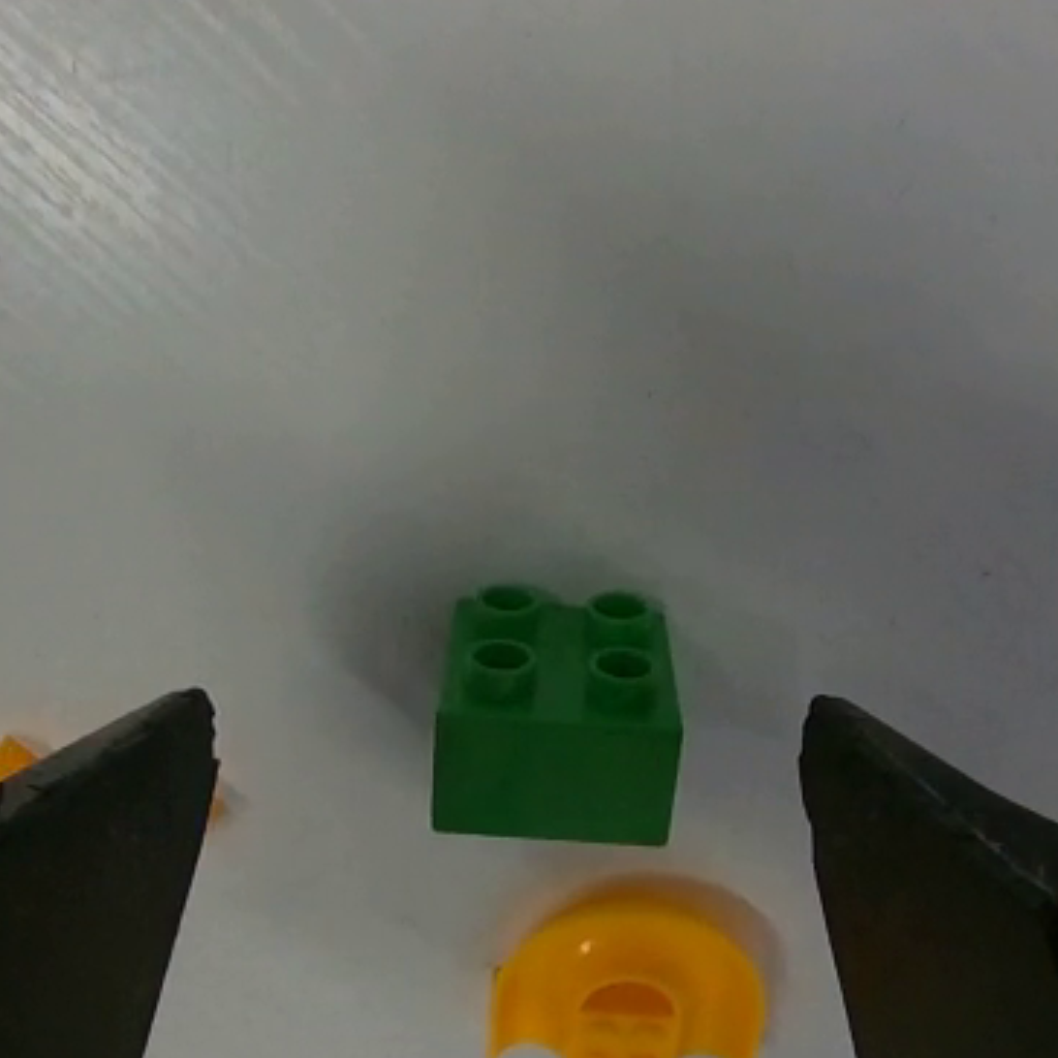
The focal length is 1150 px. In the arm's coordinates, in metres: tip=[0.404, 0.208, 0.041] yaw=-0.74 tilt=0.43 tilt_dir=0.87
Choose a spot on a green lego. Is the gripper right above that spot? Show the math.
Green lego: at (565, 757)
Going straight down, the gripper lands at: (502, 719)
Offset right in the image ≈ 0.008 m
Offset up in the image ≈ -0.002 m
Image right, in the arm's axes = (cos(yaw), sin(yaw)) = (cos(-0.74), sin(-0.74)) = (0.738, -0.674)
Image up, in the arm's axes = (-sin(yaw), cos(yaw)) = (0.674, 0.738)
Move = offset right × image right + offset up × image up = 0.008 × (0.738, -0.674) + (-0.002) × (0.674, 0.738) = (0.005, -0.007) m
New position = tip + move = (0.404, 0.208) + (0.005, -0.007) = (0.409, 0.201) m
Length of the move = √(0.005² + (-0.007)²) = 0.009 m
Lined up (within 0.02 m)? 0.009 < 0.02, so yes
